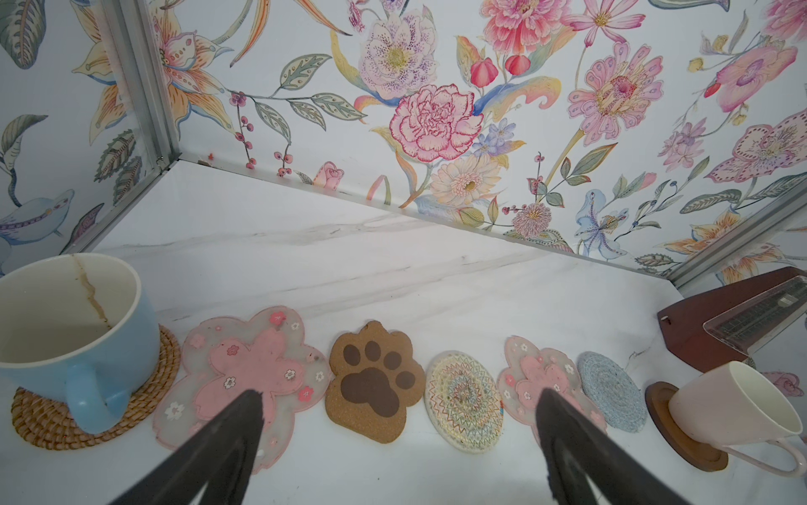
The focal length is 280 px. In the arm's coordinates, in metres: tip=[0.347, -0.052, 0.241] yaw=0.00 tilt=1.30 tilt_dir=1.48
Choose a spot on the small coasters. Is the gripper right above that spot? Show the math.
Small coasters: pixel (375, 384)
Going straight down, the gripper lands: below the image
Error right in the image ≈ 0.043 m
Error up in the image ≈ 0.101 m
Image right, in the arm's axes = (cos(yaw), sin(yaw)) = (cos(0.00), sin(0.00)) = (1.000, 0.000)
Image up, in the arm's axes = (-sin(yaw), cos(yaw)) = (0.000, 1.000)
Move = error right × image right + error up × image up = 0.043 × (1.000, 0.000) + 0.101 × (0.000, 1.000) = (0.043, 0.101) m
Target = tip + move = (0.347, -0.052) + (0.043, 0.101) = (0.390, 0.049) m
Distance to move = √(0.043² + 0.101²) = 0.110 m
Lined up (within 0.02 m)? 0.110 ≥ 0.02, so no
